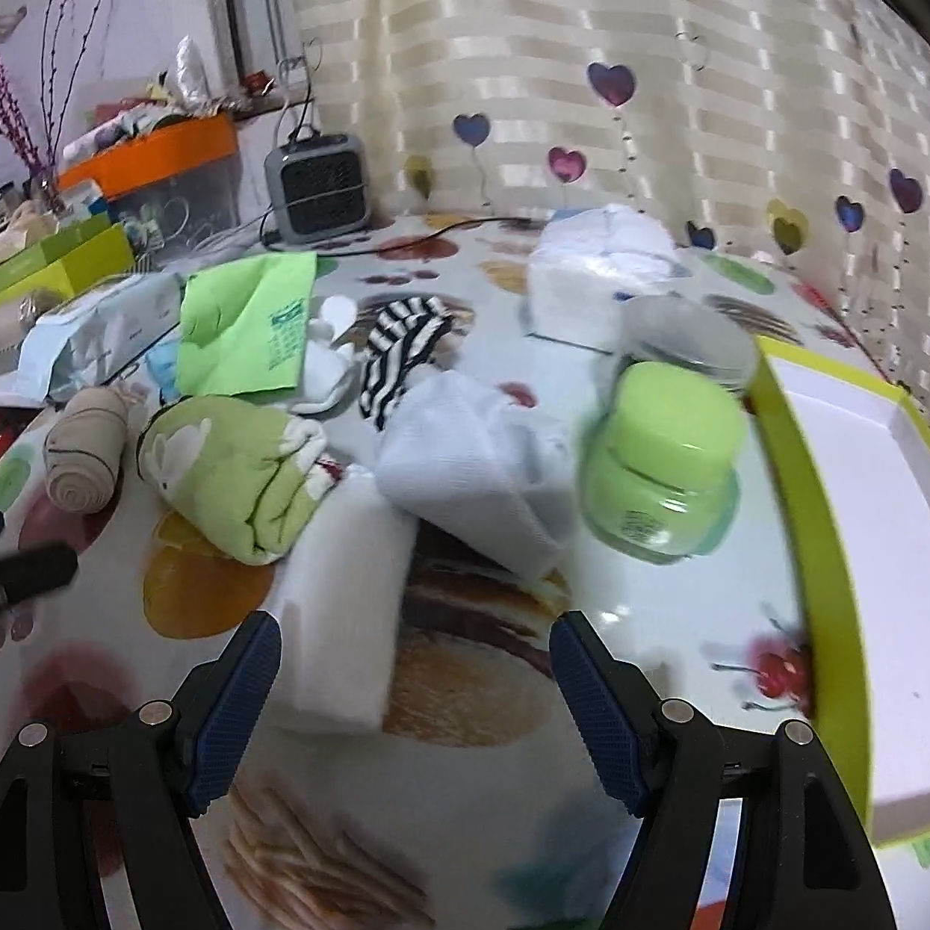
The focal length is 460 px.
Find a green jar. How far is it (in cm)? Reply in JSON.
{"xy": [660, 456], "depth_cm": 12.8}
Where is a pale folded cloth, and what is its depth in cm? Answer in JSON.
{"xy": [474, 470], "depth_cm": 14.3}
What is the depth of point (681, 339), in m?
0.164
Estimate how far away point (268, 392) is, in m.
0.203
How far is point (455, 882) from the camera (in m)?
0.097
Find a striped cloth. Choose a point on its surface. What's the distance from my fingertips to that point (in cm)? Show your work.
Where the fingertips would meet: at (414, 627), depth ≈ 12.9 cm
Striped cloth: at (400, 344), depth ≈ 21.1 cm
Forward = object depth − fingertip depth = 21.1 − 12.9 = 8.2 cm
Right of the fingertips ≈ -0.6 cm
Down from the fingertips ≈ -11.1 cm
Straight-line distance = √(forward² + right² + down²) = √(8.2² + (-0.6)² + (-11.1)²) = 13.8 cm
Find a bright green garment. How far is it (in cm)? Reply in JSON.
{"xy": [249, 329], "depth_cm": 22.2}
